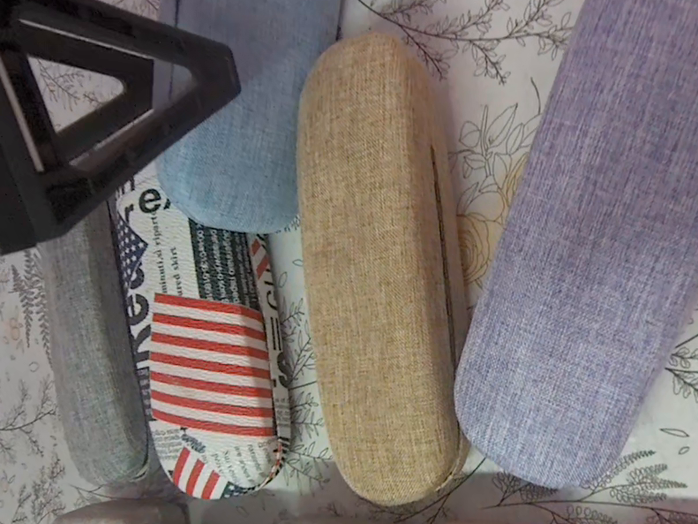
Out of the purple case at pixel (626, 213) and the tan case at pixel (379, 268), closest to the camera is the purple case.
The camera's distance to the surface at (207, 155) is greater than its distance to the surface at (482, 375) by 58 mm.
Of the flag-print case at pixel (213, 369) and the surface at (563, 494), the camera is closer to the surface at (563, 494).
